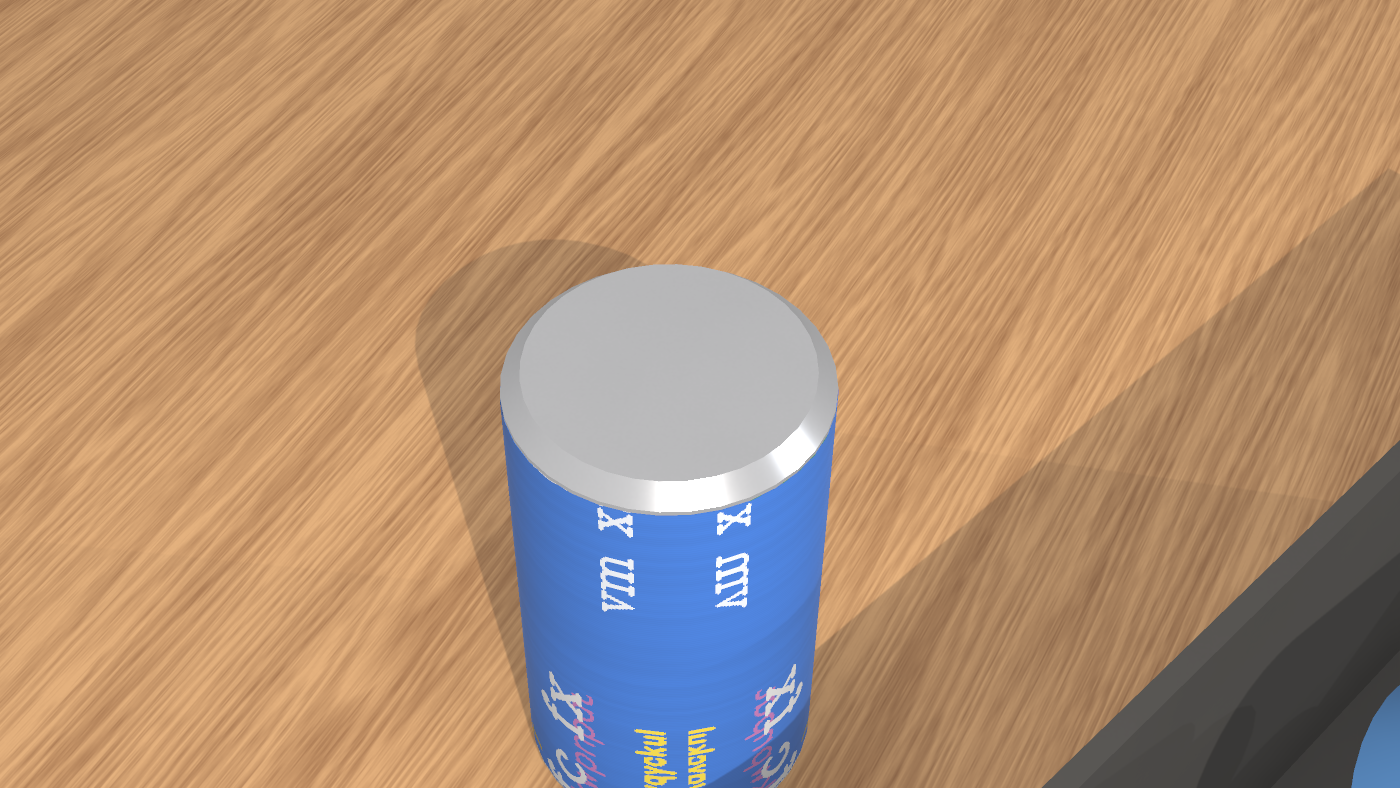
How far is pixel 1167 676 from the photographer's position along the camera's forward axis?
327 mm

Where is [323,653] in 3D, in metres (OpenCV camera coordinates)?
(-0.093, 0.064, 0.474)

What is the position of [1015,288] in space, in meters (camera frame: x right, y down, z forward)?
(0.092, -0.031, 0.564)

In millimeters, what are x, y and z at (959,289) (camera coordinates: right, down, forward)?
(76, -31, 563)

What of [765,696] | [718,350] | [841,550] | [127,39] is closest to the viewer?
[718,350]

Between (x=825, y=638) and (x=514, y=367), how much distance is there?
141mm

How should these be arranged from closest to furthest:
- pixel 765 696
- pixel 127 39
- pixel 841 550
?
pixel 765 696, pixel 841 550, pixel 127 39

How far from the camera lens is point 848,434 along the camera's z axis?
1.720 ft

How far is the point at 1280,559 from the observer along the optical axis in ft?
1.130

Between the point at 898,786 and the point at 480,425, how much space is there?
6.09 inches

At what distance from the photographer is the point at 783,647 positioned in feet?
1.319

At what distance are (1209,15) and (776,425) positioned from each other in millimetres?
360

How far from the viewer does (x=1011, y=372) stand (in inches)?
21.29

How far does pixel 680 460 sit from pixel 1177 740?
0.338 ft

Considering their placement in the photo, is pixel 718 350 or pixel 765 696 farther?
pixel 765 696

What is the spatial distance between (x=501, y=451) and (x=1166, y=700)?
23.8 cm

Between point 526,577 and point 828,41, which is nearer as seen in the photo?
point 526,577

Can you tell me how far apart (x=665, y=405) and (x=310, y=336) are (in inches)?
8.29

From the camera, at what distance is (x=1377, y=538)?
1.241 ft

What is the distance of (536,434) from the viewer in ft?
1.187

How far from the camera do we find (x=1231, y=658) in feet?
1.122

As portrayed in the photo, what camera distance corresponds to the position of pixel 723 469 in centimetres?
35.5

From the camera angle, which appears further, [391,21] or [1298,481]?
[391,21]
